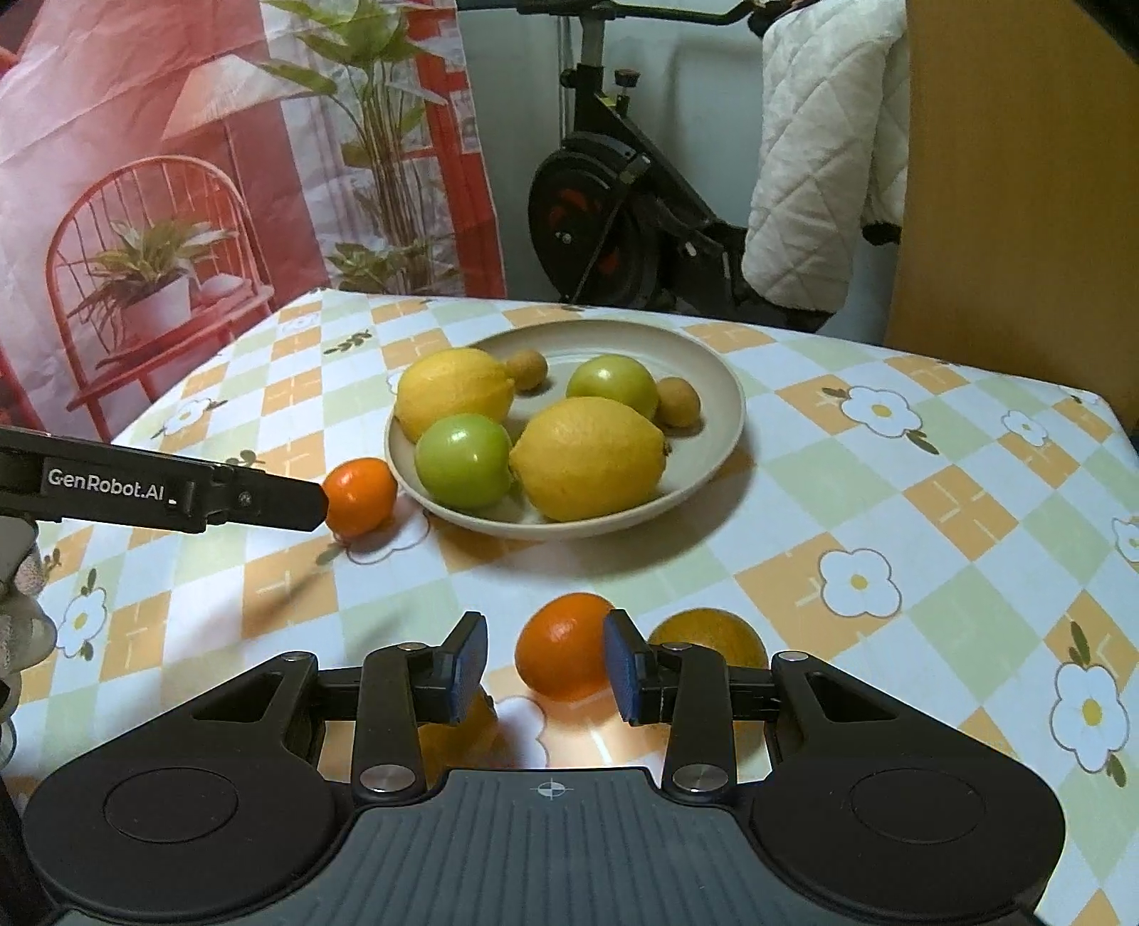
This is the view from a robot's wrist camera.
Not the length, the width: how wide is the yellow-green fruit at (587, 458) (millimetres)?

It's about 65 mm across.

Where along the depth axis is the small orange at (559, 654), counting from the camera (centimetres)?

I'd estimate 17.1 cm.

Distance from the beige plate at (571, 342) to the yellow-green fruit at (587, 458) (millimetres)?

Best guess: 168 mm.

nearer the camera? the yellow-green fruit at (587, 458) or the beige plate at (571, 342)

The yellow-green fruit, I think.

